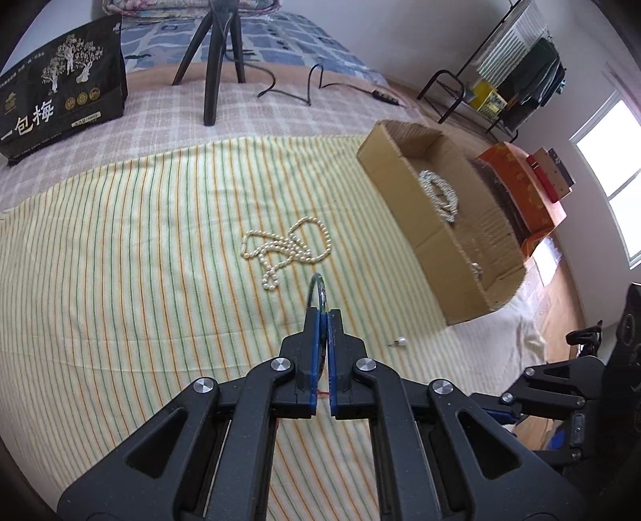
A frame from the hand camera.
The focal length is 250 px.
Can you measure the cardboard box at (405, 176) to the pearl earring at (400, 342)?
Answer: 16.8 centimeters
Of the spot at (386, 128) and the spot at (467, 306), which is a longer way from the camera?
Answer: The spot at (386, 128)
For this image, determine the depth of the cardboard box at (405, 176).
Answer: 24.5 centimeters
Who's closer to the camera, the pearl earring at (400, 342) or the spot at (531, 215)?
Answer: The pearl earring at (400, 342)
